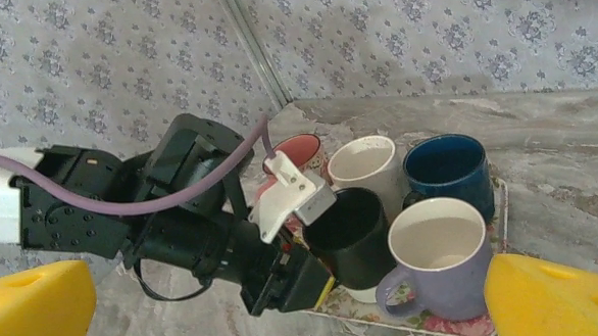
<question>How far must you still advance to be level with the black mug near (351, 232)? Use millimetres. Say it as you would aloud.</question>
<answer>Two hundred eighty-five millimetres.</answer>
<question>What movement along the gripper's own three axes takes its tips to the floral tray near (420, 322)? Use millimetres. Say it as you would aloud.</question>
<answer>Right: one hundred thirty-three millimetres, down: two hundred sixty-nine millimetres and forward: two hundred millimetres.</answer>
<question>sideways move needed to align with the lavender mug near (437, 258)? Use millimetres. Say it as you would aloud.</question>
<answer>Right: one hundred sixty-two millimetres.</answer>
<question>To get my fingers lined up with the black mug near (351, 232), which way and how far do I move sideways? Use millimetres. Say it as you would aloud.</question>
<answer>Right: seventy-four millimetres.</answer>
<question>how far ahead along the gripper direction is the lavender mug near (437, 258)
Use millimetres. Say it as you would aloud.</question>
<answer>Two hundred fifty-four millimetres.</answer>
